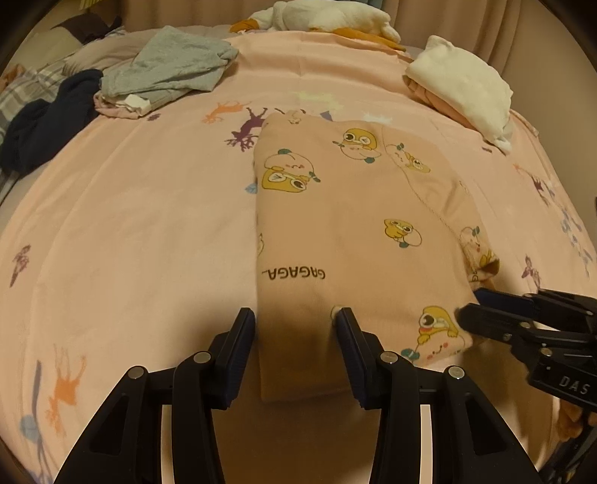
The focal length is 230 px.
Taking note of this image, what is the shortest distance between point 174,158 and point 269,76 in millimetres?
319

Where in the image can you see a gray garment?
(175, 69)

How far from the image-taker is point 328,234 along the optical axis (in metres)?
0.14

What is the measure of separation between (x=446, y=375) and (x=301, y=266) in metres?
0.09

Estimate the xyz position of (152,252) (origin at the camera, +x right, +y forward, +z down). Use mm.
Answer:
(-106, 145, 6)

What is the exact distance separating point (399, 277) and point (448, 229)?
0.202 feet

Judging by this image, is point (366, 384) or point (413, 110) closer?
point (366, 384)

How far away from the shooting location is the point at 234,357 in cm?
7.5

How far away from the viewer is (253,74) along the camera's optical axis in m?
0.40

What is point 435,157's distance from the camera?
7.57 inches

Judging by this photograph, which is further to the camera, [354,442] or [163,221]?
[163,221]

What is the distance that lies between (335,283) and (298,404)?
0.07 metres

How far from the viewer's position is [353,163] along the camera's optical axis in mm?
178

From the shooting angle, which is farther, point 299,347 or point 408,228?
point 408,228

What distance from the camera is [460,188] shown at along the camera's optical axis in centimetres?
16.5

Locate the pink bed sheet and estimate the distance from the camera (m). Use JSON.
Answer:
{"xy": [130, 222], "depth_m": 0.158}

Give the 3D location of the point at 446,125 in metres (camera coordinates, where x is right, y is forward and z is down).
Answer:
(0.285, 0.344, -0.230)

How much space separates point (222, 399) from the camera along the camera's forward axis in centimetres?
5.9

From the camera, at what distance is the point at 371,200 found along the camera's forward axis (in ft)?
0.51
